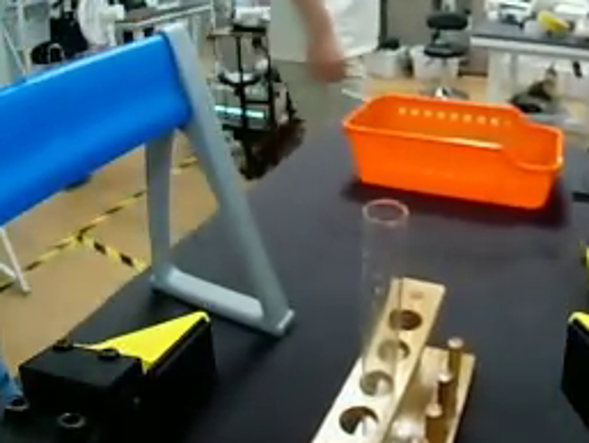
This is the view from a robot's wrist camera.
| depth at the point at <512, 221> | 22.0 in. |
| farther of the point at <372, 191> and the point at <72, 306> | The point at <72, 306>. |
| Euclidean distance the point at <63, 90> to the point at <72, 306> | 63.4 in. |
| distance from the point at <30, 239> to the point at <429, 244> | 82.3 in. |
| sensor-to-point at <63, 90> distance | 10.8 in. |
| the point at <429, 244> camera distance | 21.5 in. |
| the point at <30, 239> depth value | 81.9 in. |
